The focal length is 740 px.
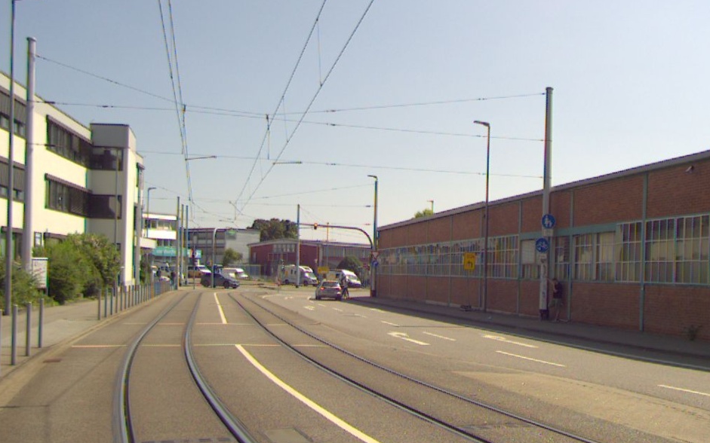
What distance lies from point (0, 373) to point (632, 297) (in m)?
20.2

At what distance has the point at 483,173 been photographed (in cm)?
3748

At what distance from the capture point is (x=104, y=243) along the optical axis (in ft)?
150

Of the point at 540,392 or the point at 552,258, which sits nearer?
the point at 540,392

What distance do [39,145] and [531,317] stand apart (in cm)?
3170

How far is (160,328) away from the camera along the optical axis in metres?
18.3

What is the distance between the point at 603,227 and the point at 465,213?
14.3 metres

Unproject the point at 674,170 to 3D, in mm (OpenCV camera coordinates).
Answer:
(9720, -1463, 22724)

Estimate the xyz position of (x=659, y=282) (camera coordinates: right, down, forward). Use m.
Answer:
(9.52, 1.85, 23.10)

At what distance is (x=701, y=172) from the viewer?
21423 mm

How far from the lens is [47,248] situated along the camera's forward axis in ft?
101

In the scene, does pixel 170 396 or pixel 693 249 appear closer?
pixel 170 396

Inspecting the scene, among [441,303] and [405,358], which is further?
[441,303]

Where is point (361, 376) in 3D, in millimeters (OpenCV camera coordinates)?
(97, 2195, 10800)

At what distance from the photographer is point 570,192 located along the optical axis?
29.2 meters

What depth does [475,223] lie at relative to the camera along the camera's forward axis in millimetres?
39463

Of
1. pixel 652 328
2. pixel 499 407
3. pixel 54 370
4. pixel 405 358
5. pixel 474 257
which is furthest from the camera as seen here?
pixel 474 257

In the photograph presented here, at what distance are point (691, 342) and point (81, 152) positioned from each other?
45.5 meters

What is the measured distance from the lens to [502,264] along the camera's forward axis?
3521 centimetres

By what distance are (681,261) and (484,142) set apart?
1556 cm

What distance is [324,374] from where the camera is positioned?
35.0 feet

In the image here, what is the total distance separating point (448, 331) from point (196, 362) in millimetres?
11063

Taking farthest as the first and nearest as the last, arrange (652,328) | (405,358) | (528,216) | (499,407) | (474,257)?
1. (474,257)
2. (528,216)
3. (652,328)
4. (405,358)
5. (499,407)
